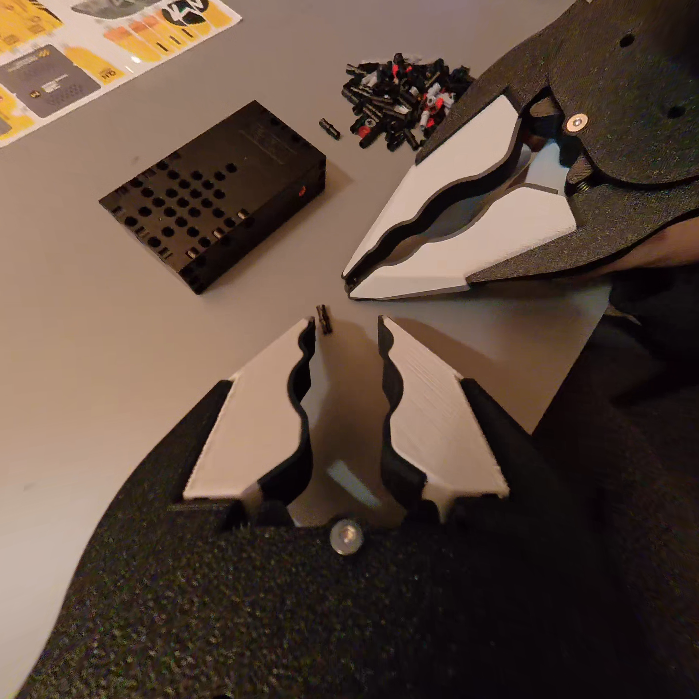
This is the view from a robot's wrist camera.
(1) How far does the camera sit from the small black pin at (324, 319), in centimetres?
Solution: Close to 16.2 cm.
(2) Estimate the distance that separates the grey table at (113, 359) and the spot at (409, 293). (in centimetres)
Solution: Roughly 15.1 cm.
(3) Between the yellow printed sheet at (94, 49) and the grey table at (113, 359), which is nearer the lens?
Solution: The grey table is nearer the lens.
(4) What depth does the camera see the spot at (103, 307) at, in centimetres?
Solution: The depth is 15.3 cm.
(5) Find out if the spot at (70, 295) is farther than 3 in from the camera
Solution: Yes.
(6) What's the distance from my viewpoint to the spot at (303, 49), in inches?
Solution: Roughly 8.8 in.
